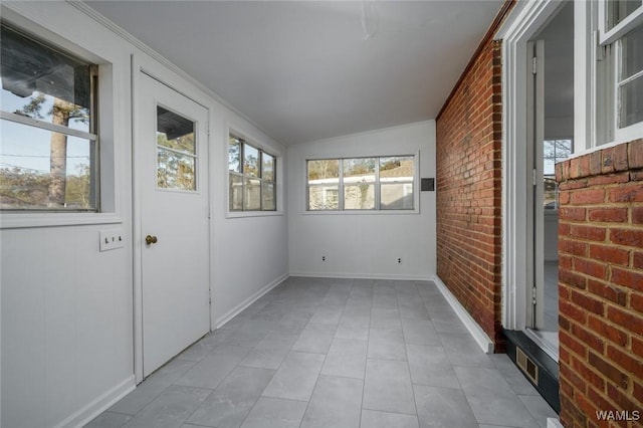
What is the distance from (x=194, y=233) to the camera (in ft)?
8.57

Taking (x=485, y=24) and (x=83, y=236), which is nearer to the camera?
(x=83, y=236)

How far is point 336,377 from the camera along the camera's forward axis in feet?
6.61

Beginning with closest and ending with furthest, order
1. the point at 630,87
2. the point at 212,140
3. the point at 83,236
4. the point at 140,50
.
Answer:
the point at 630,87 → the point at 83,236 → the point at 140,50 → the point at 212,140

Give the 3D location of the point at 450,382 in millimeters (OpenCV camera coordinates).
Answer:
(893, 1164, 1936)

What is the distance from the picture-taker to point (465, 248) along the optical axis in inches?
118

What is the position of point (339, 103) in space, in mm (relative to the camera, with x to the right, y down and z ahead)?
(220, -1374, 3494)

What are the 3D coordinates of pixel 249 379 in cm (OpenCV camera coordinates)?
(-51, 118, 200)

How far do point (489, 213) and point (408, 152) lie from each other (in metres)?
2.67

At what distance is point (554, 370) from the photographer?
5.58 feet

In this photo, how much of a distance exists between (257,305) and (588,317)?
10.3ft

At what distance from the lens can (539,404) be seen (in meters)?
1.69

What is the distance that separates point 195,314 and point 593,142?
3031mm

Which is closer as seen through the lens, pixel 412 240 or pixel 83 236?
pixel 83 236

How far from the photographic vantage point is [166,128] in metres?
2.36

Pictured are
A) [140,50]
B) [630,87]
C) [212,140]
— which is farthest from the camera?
[212,140]

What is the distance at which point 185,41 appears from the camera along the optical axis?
204cm

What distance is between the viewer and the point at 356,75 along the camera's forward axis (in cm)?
279

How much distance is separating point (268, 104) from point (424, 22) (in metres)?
1.87

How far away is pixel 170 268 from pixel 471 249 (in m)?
2.80

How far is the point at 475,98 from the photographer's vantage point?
2662 millimetres

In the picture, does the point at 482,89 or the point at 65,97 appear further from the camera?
the point at 482,89

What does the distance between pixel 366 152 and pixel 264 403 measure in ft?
13.5
